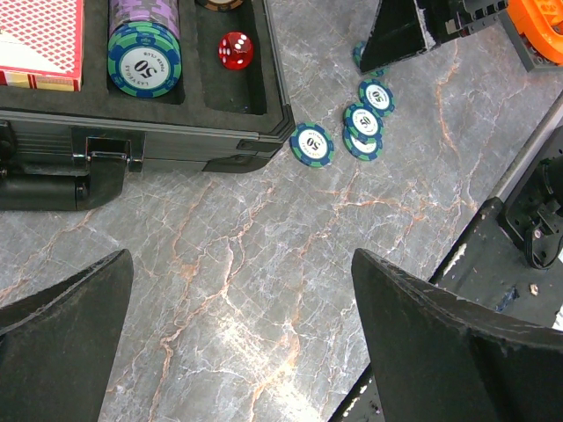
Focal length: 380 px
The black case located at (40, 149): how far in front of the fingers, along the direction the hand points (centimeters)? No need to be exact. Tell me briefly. Roughly 7cm.
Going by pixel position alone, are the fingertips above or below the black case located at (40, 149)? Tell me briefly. The fingertips appear below the black case located at (40, 149) in the shot.
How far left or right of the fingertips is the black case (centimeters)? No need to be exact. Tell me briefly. Estimate: 10cm left.
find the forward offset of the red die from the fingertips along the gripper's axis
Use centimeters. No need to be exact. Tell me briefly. 16cm in the pointing direction.
